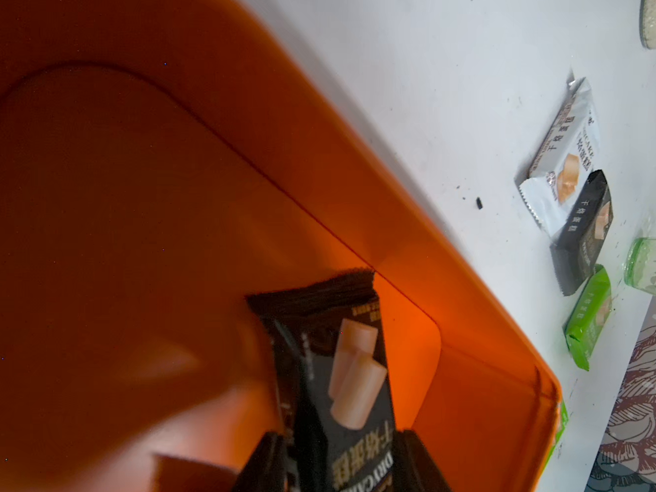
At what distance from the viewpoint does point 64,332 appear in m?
0.081

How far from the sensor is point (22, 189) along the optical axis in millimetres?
73

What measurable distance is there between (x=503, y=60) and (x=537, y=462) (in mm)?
172

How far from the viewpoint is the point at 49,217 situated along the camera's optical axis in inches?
3.00

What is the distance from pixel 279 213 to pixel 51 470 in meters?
0.085

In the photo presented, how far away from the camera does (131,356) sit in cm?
9.0

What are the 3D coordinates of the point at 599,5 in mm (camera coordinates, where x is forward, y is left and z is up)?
(218, -182, 150)

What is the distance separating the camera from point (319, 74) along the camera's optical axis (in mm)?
110

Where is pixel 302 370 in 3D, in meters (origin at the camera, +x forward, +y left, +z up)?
(0.100, 0.008, -0.035)

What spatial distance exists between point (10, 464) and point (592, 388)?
497 mm

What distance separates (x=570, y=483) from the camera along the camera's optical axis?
1.277ft

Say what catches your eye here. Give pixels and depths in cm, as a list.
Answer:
- black cookie packet (350, 369): 10.6 cm

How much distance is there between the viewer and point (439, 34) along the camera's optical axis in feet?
0.452

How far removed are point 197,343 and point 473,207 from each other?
143 mm

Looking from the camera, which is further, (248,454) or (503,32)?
(503,32)

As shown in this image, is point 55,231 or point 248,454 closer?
point 55,231

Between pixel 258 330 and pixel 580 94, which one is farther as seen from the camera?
pixel 580 94

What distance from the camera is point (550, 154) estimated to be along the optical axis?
19.3 centimetres
